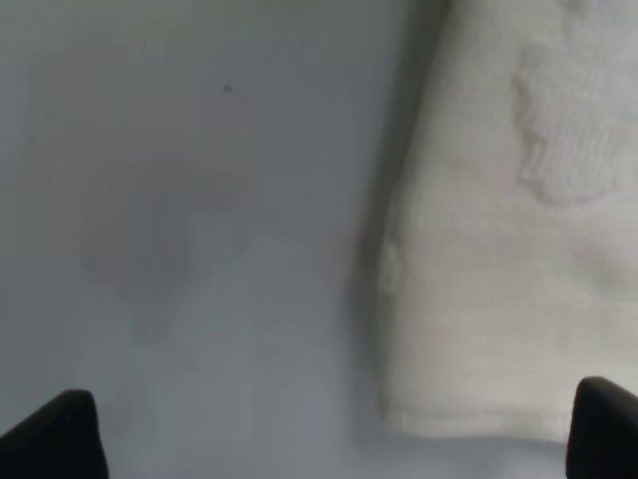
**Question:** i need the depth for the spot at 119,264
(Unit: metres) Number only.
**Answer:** 0.132

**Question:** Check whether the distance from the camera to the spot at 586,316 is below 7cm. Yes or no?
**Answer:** No

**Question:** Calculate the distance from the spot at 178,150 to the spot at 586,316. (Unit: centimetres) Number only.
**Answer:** 9.5

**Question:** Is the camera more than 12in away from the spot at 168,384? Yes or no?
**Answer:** No

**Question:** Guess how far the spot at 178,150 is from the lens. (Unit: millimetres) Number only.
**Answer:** 122

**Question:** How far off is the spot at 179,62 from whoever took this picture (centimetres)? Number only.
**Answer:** 11.6

